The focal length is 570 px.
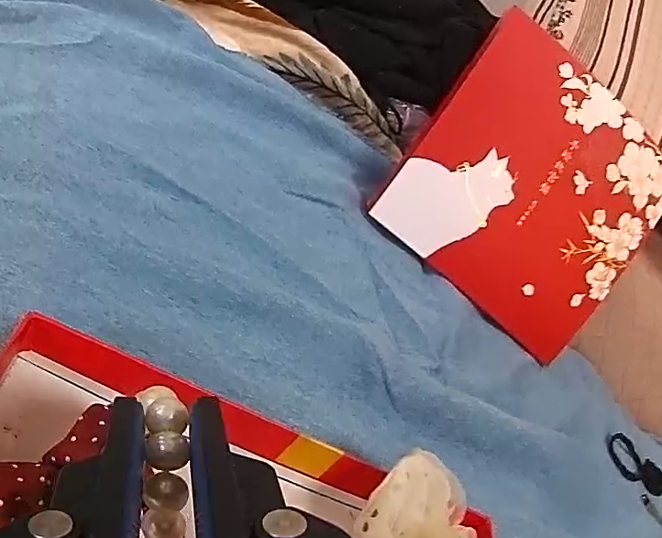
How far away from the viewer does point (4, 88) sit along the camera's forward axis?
31.9 cm

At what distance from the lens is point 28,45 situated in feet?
1.210

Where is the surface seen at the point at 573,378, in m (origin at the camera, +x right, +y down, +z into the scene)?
(0.267, 0.112, 0.560)

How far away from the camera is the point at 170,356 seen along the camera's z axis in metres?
0.257

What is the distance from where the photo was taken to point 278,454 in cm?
24.5

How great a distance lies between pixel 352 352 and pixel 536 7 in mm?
436

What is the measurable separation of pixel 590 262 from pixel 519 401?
0.155 m

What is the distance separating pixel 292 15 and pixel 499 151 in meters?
0.277

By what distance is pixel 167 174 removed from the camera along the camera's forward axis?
1.171 feet

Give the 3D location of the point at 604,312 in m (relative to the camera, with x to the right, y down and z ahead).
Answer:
(0.331, 0.048, 0.616)

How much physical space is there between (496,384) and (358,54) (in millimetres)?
379

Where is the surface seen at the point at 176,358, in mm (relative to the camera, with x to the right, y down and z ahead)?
(-72, 43, 258)

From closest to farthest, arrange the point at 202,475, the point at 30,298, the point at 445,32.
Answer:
the point at 202,475 → the point at 30,298 → the point at 445,32

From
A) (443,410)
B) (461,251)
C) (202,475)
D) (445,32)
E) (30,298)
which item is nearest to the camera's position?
(202,475)

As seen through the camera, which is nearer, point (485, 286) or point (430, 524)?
point (430, 524)

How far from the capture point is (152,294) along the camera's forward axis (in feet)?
0.911

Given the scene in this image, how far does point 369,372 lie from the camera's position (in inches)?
13.12

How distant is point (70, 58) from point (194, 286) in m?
0.234

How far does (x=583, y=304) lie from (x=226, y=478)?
49.2cm

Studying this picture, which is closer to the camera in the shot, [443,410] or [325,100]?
[443,410]

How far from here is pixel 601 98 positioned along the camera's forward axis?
0.464 meters

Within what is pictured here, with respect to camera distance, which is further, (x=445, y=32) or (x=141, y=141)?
(x=445, y=32)

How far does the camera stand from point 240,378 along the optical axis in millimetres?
273
